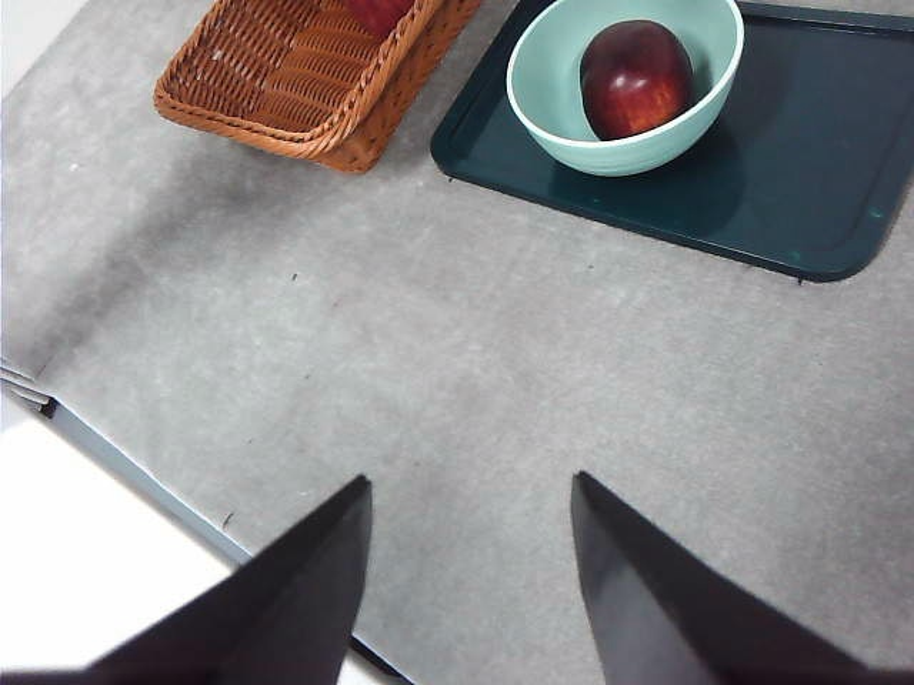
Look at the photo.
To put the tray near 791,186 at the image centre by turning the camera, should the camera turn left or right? right
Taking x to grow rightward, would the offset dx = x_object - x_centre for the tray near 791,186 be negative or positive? positive
